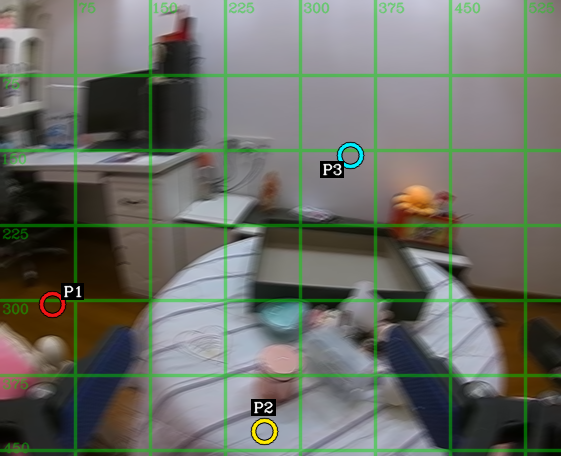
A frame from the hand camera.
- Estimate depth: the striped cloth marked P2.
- Its depth is about 0.25m.
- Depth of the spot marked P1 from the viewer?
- Approximately 1.26m.
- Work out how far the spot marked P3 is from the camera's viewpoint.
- Its depth is about 1.57m.
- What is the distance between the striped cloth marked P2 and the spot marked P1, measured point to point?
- Roughly 1.60m.
